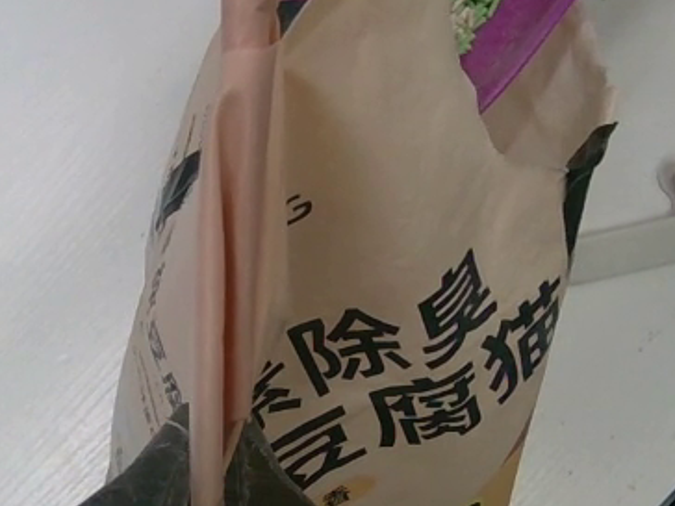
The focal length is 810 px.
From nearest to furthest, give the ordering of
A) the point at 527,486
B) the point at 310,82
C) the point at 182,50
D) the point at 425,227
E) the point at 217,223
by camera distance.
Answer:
the point at 217,223, the point at 310,82, the point at 425,227, the point at 527,486, the point at 182,50

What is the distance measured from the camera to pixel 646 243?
37.6cm

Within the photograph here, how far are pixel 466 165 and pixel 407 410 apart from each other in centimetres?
6.2

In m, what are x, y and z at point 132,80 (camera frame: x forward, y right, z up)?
(0.384, -0.098, 0.082)

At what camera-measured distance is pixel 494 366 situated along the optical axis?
0.195 metres

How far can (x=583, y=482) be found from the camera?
35.8 centimetres

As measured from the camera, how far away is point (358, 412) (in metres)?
0.190

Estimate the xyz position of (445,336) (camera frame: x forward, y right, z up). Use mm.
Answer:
(182, 24, -19)

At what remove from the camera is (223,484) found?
0.330 ft

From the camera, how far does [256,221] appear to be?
0.367ft

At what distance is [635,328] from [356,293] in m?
0.243

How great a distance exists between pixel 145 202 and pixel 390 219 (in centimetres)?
23.6

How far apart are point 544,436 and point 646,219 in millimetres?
108

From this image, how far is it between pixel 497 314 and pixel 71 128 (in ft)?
0.854

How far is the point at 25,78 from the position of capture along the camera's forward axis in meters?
0.382

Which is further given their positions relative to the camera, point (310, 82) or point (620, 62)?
point (620, 62)

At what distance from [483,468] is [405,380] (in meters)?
0.050

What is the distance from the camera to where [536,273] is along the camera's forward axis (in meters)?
0.192

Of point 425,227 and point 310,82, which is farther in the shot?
point 425,227

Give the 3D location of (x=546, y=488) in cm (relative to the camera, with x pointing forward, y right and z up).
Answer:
(35.6, 9.1, -10.4)

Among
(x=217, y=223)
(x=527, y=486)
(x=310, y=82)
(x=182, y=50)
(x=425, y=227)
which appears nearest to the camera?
(x=217, y=223)

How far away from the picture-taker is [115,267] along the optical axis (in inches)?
14.42

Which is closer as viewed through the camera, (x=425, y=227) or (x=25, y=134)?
(x=425, y=227)
